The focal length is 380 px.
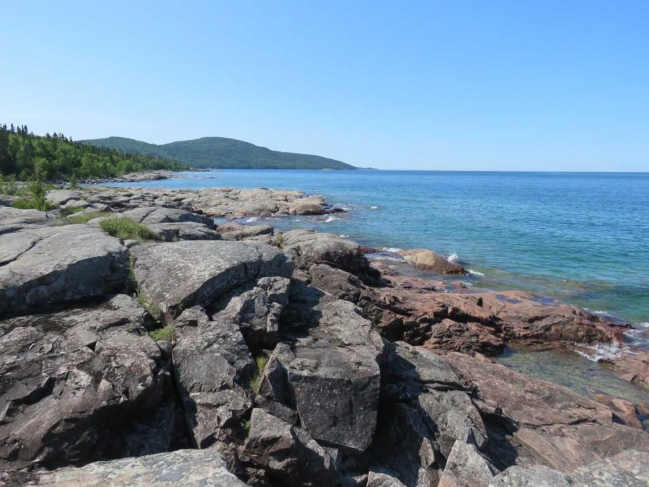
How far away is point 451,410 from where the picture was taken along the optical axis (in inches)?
357

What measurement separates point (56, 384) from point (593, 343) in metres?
20.7

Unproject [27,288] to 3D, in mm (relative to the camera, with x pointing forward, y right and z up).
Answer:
(8477, -6639, -1014)

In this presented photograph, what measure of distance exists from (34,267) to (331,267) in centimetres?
1437

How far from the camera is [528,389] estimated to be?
1213 centimetres

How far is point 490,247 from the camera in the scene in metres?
39.4

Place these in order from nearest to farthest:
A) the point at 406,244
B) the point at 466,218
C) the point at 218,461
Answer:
the point at 218,461
the point at 406,244
the point at 466,218

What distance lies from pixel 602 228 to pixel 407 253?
3524 cm

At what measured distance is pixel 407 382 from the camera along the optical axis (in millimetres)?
9820

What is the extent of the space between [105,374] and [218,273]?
364 cm

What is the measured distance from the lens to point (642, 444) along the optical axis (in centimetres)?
1028

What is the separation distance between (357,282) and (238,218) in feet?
128

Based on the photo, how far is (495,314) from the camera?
63.7 feet

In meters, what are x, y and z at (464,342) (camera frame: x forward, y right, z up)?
(16.30, 5.99, -4.24)

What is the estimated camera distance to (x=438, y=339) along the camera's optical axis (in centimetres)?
1627

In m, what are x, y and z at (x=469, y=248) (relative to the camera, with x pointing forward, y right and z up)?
(38.78, 14.84, -0.52)

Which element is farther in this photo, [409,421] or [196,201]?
[196,201]

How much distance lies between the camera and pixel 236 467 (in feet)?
21.6

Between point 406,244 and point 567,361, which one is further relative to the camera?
point 406,244

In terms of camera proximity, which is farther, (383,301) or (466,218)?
(466,218)

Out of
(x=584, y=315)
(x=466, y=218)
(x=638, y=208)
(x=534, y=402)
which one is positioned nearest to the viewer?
(x=534, y=402)

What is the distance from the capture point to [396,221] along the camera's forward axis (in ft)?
188

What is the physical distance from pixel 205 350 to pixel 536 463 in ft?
27.6
